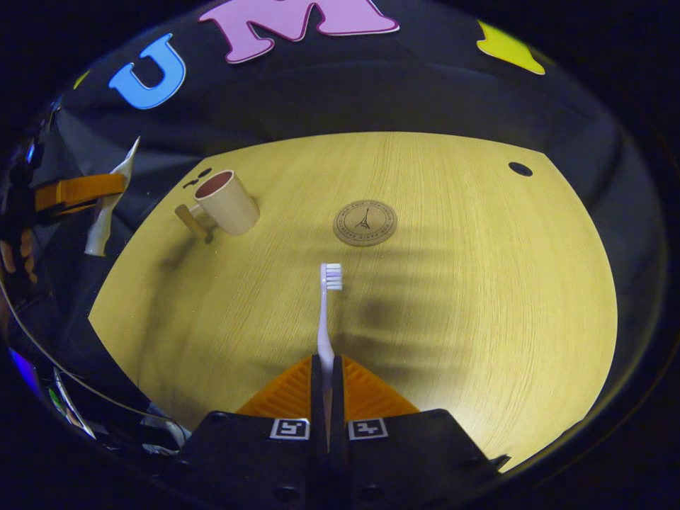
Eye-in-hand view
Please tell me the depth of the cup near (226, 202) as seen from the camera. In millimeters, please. I'd estimate 315 millimeters.
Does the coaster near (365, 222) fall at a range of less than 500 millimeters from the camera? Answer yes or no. yes
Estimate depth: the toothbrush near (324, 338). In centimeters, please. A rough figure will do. It's about 15 centimeters away.
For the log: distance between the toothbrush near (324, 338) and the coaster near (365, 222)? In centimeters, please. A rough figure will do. Somewhere around 22 centimeters.
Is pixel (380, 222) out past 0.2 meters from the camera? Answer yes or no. yes
